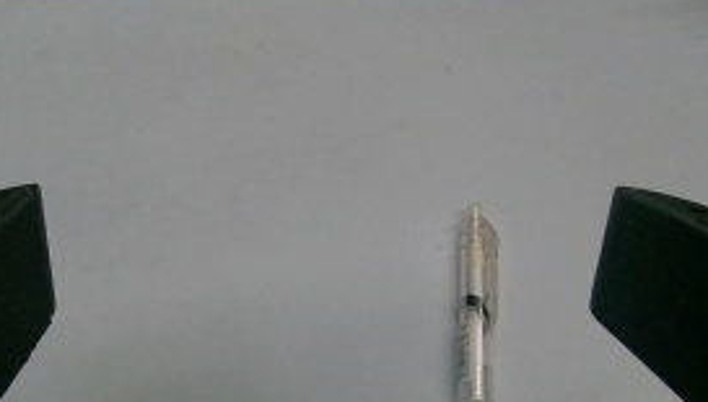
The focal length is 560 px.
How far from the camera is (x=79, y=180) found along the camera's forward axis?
0.232 m

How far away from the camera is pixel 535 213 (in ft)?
0.916

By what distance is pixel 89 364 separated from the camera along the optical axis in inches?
7.18

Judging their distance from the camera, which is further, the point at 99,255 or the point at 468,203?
the point at 468,203

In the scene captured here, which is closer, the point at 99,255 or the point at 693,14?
the point at 99,255

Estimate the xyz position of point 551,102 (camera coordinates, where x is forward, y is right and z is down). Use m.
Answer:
(0.345, 0.114, -0.058)

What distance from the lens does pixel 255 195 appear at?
24.9cm

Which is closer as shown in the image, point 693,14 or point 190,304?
point 190,304

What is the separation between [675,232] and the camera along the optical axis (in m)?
0.086

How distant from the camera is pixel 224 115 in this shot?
0.279 meters

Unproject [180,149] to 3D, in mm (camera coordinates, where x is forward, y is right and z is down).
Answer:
(257, -82, -24)

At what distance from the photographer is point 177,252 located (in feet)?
0.721

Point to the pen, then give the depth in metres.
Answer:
[475,328], 0.225 metres

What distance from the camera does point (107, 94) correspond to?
0.889ft

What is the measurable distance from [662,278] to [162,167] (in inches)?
8.21

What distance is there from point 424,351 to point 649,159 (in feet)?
0.624

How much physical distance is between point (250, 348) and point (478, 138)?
0.172m

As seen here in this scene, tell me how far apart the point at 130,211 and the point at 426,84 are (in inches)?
7.27
